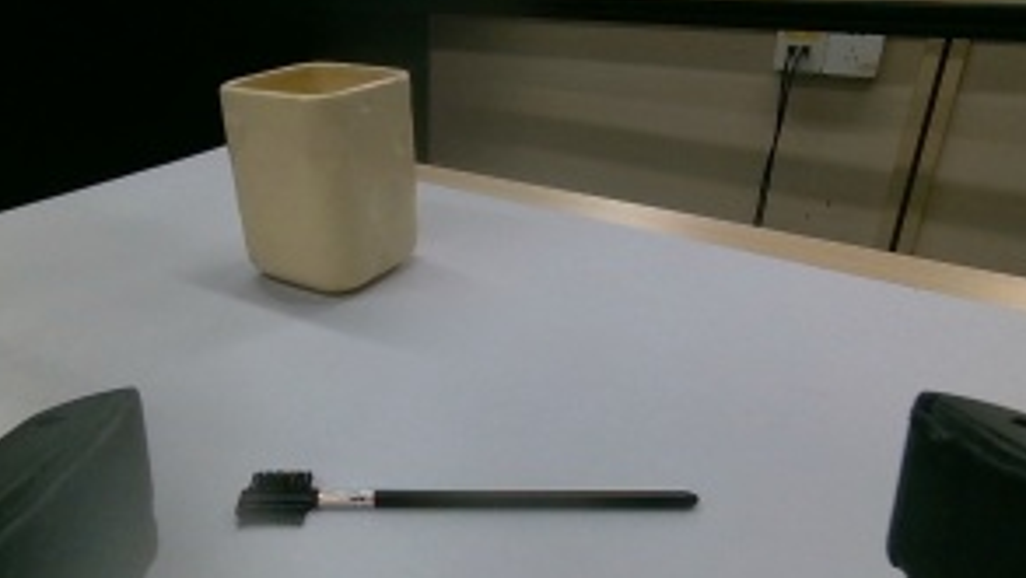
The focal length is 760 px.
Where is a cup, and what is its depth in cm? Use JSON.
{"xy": [320, 131], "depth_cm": 37.4}
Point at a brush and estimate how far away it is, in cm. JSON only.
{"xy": [278, 499], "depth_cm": 27.2}
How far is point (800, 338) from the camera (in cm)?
36.7
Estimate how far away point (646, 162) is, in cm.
157.2
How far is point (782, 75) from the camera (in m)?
1.356
